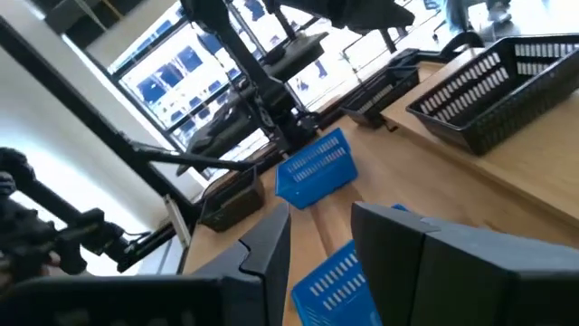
how far is the blue basket @ (328,168) in front of gripper along the direction its pointing

365 mm.

Along the approach vector, what's the offset from the TCP to the black basket @ (523,73)?

282 mm.

left/right distance from the fingertips to the blue basket @ (328,168)

Right by 43 mm.

